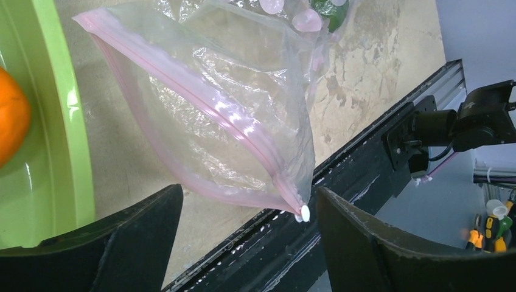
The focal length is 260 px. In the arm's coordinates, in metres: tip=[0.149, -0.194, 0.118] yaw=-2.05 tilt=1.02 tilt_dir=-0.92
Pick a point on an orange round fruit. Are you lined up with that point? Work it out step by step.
Orange round fruit: pixel (15, 106)
Spot straight below the gripper: (183, 177)
Error right in the image ≈ -0.109 m
Error up in the image ≈ 0.045 m
Image right, in the arm's axes = (cos(yaw), sin(yaw)) = (cos(-2.05), sin(-2.05)) = (-0.461, -0.887)
Image up, in the arm's axes = (-sin(yaw), cos(yaw)) = (0.887, -0.461)
Move = error right × image right + error up × image up = -0.109 × (-0.461, -0.887) + 0.045 × (0.887, -0.461) = (0.090, 0.076) m
Goal = tip + move = (0.149, -0.194) + (0.090, 0.076) = (0.239, -0.118) m
Length of the move = √(0.090² + 0.076²) = 0.118 m
Lined up (within 0.02 m)? 0.118 ≥ 0.02, so no
